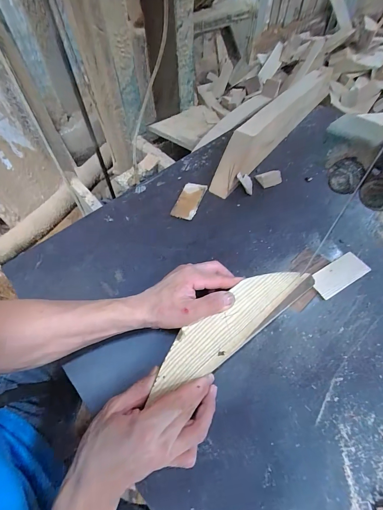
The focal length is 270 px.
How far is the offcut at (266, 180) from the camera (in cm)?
52.3
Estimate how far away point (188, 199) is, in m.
0.49
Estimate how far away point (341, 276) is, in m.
0.40
